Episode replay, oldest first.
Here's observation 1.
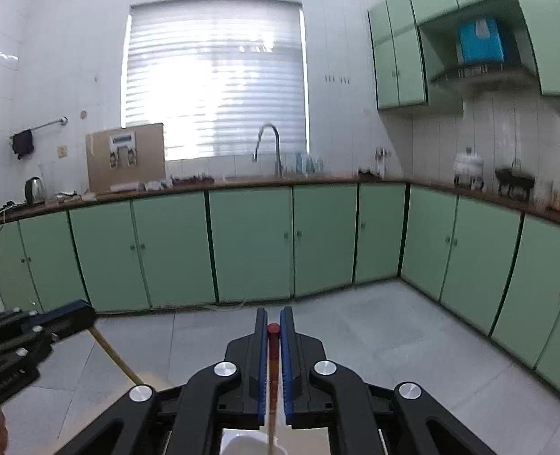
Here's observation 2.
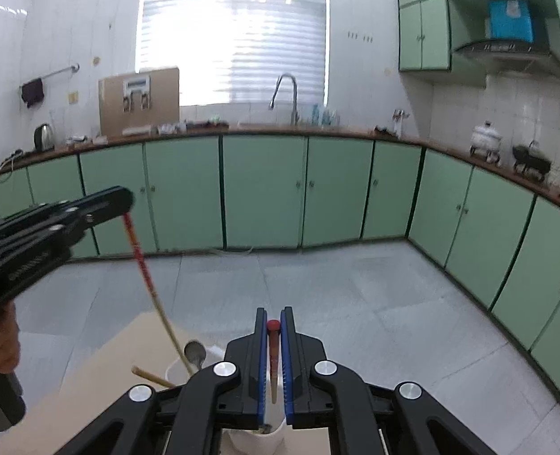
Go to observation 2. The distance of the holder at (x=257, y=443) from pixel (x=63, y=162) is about 1.7 meters.
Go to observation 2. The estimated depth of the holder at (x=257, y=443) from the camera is 0.2 meters.
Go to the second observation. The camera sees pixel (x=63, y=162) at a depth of 1.2 meters.
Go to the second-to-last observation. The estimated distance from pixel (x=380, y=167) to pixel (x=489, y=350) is 1.7 meters.
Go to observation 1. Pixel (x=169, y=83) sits 1.7 meters from the camera.
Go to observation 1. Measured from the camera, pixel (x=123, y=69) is 1.6 meters away.
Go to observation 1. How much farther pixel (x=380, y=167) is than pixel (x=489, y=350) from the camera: 1.1 meters.
